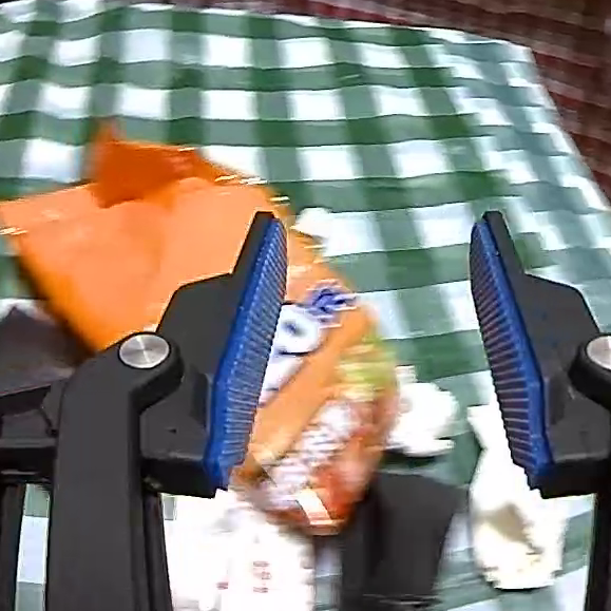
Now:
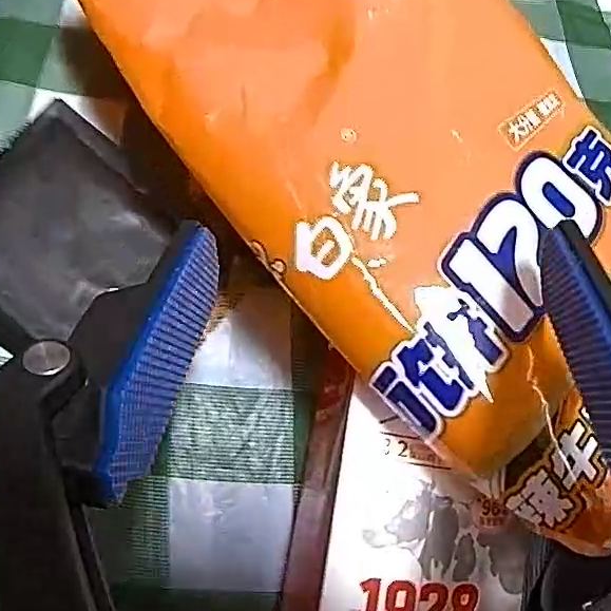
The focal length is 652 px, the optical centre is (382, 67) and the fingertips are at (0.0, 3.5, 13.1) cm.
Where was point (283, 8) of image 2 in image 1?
[133, 232]
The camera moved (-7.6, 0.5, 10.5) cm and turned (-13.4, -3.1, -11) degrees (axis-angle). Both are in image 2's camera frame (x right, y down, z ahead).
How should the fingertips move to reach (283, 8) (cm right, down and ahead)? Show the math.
Same point in image 1: (133, 232)
Lens distortion: too large to triangulate
Depth ≈ 16.9 cm
Right of the camera = (x - centre x) × depth / focal length = (283 - 382) × 16.9 / 652 = -2.6 cm
Down from the camera = (y - centre y) × depth / focal length = (8 - 67) × 16.9 / 652 = -1.5 cm
Offset = (right, down, depth) - fingertips = (-2.6, -1.5, 16.9) - (0.0, 3.5, 13.1) = (-2.6, -5.0, 3.8) cm
Would the fingertips close on that exact spot? no
